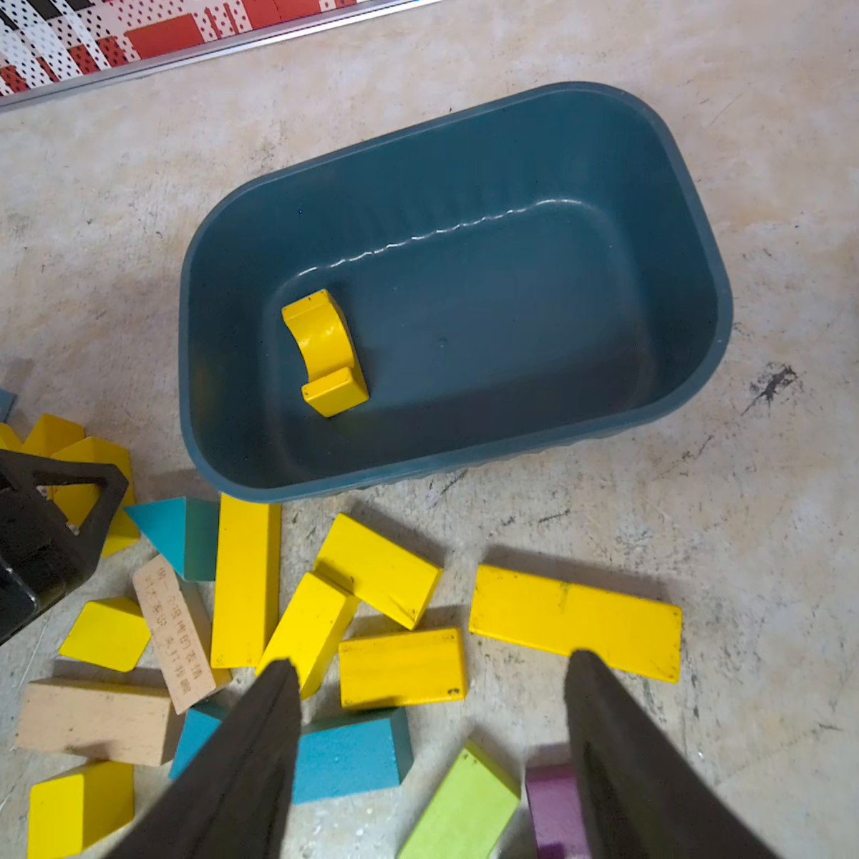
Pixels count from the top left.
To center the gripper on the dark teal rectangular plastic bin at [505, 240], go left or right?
right
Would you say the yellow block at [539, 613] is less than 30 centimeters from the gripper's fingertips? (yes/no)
Yes.
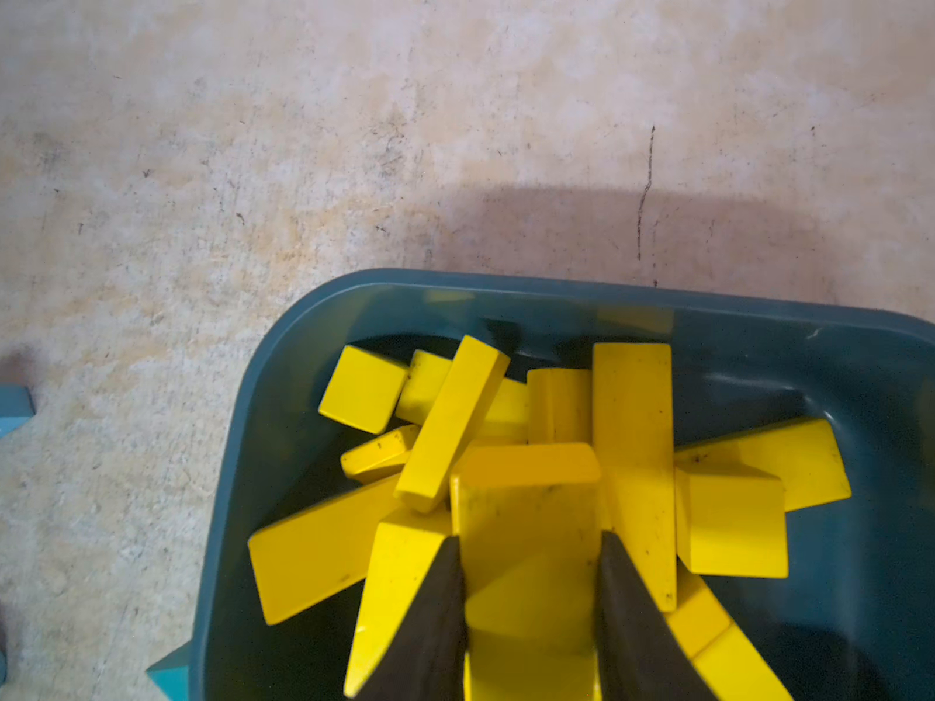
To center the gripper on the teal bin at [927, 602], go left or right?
right
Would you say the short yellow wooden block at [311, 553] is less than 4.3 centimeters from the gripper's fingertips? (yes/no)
No.
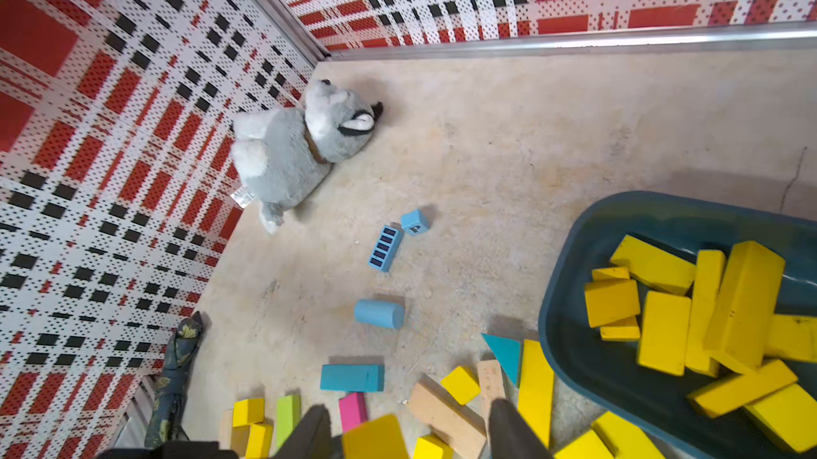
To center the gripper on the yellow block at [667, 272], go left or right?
right
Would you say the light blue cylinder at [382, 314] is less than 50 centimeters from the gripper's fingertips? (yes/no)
Yes.
